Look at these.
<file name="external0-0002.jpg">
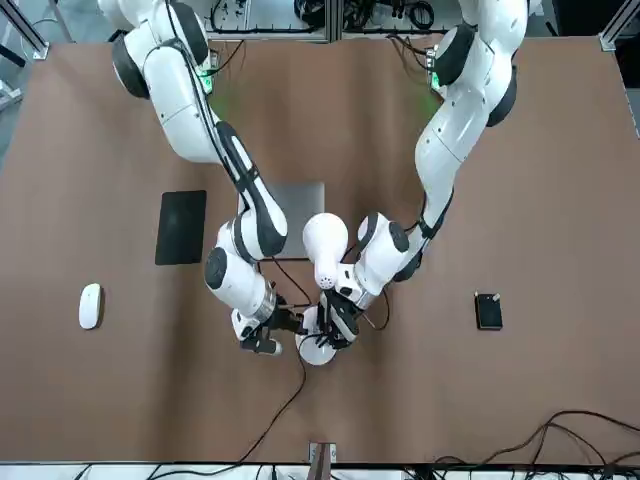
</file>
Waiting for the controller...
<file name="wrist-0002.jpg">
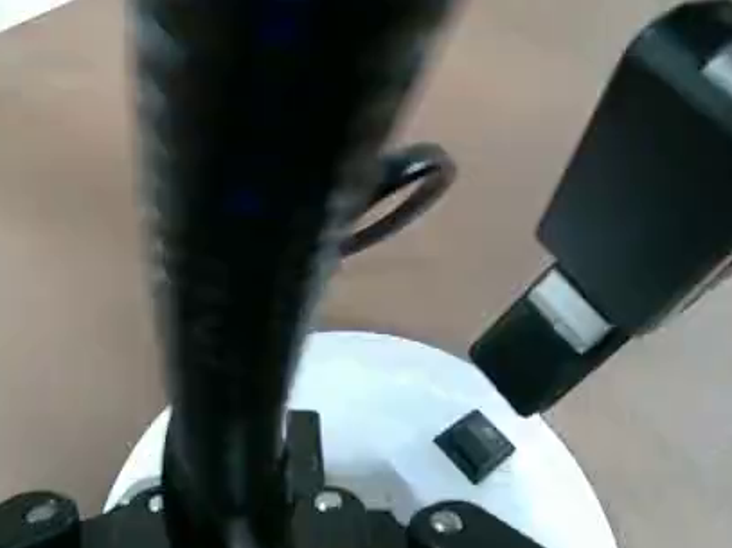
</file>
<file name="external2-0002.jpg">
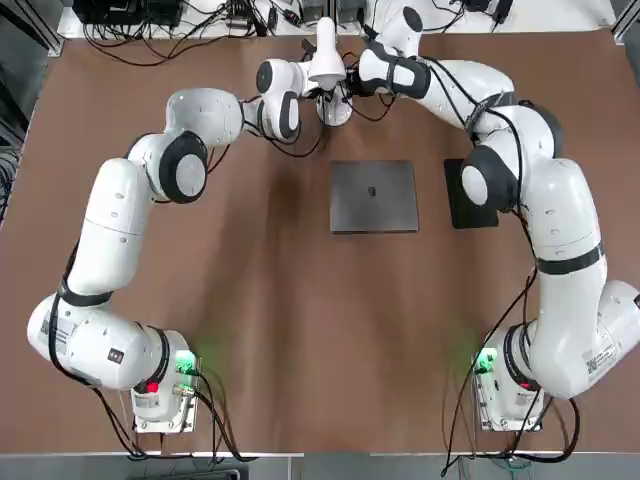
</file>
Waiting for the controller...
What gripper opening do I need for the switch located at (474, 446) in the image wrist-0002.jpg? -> roughly 1.6 cm
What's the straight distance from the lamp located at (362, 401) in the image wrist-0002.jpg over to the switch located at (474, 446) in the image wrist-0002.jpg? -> roughly 3.4 cm
